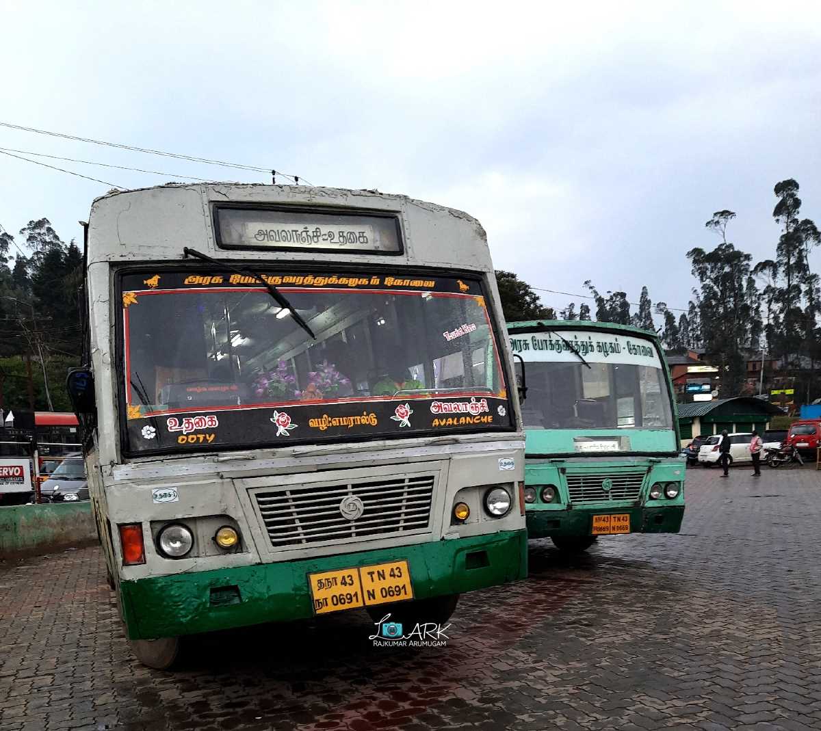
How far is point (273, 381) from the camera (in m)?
4.754
